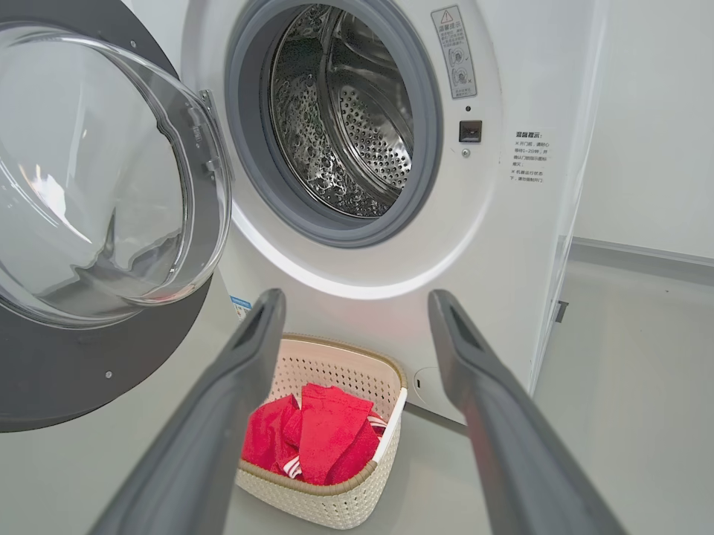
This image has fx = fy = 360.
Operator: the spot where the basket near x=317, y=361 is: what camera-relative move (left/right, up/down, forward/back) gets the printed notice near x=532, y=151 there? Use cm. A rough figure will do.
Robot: Left by 20 centimeters; down by 23 centimeters; forward by 28 centimeters
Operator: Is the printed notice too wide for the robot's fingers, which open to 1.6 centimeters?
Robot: Yes
